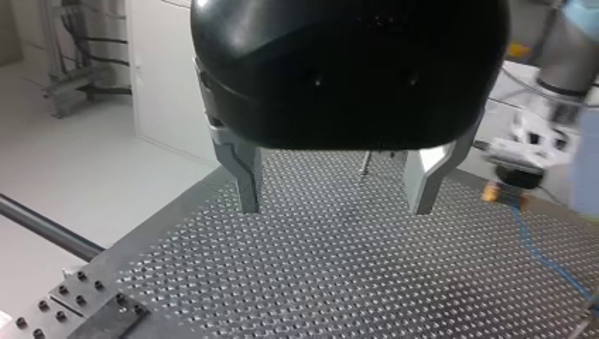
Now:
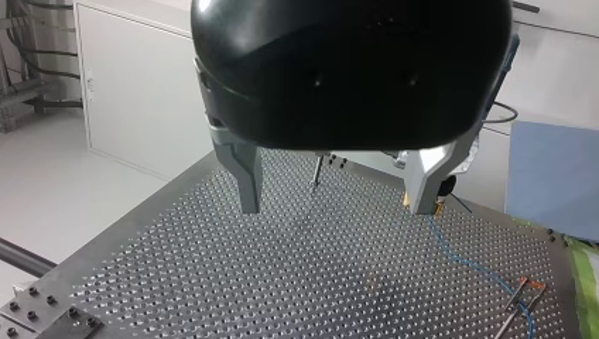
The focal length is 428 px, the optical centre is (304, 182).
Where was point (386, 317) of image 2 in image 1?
[441, 317]
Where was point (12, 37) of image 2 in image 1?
[66, 25]
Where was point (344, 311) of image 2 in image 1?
[395, 308]
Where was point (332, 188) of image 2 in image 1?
[382, 178]
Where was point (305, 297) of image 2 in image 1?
[354, 292]
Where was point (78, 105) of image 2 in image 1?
[127, 92]
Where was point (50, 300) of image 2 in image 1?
[97, 285]
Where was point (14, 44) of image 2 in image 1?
[69, 32]
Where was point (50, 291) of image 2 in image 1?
[97, 276]
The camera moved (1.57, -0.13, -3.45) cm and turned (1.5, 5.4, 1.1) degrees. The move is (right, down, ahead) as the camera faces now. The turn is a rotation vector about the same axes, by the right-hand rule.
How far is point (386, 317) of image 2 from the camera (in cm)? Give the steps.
In image 1: (441, 317)
Lens distortion: small
Without the rotation = (441, 317) rotated by (-1.5, -5.4, -1.1) degrees = (401, 324)
Parallax in x = 401 - 386 = 15 px
Pixels from centre = 401 - 304 = 97 px
Depth = (focal length * move right - pixels from centre * move ahead) / parallax = (428 * 1.57 - 97 * (-3.45)) / 15 = (671.96 - (-334.65)) / 15 = 1006.61 / 15 = 67.1 cm
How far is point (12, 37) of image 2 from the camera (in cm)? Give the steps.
In image 1: (66, 25)
Lens distortion: small
Without the rotation = (66, 25) rotated by (-1.5, -5.4, -1.1) degrees = (10, 34)
Parallax in y = 34 - 37 = -3 px, too small to triangulate
Depth ~ 208.8 cm
